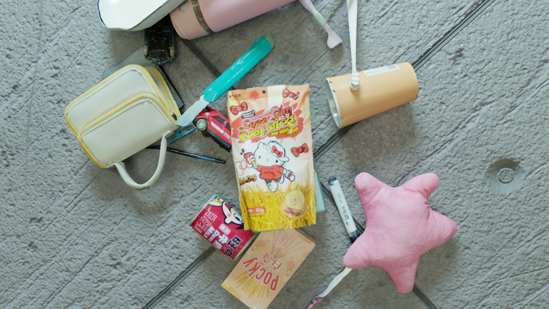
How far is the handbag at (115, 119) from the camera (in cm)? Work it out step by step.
Edges: (93, 86), (156, 180)
True size ~ 18.1 cm
Size in the image = sqrt((156 - 93)**2 + (180 - 86)**2) = 113 px
Focal length ~ 390 px
Depth = focal length * true size / size in the image = 390 * 18.1 / 113 = 62.5 cm
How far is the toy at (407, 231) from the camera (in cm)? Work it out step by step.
Edges: (407, 180), (407, 292)
True size ~ 17.1 cm
Size in the image = 292 - 180 = 112 px
Depth = focal length * true size / size in the image = 390 * 17.1 / 112 = 59.5 cm
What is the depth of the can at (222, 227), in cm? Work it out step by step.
Edges: (201, 209), (245, 247)
True size ~ 9.4 cm
Size in the image = sqrt((245 - 201)**2 + (247 - 209)**2) = 58 px
Depth = focal length * true size / size in the image = 390 * 9.4 / 58 = 63.2 cm
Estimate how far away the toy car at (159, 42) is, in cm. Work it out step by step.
Edges: (160, 20), (162, 64)
True size ~ 7.1 cm
Size in the image = sqrt((162 - 160)**2 + (64 - 20)**2) = 44 px
Depth = focal length * true size / size in the image = 390 * 7.1 / 44 = 62.9 cm
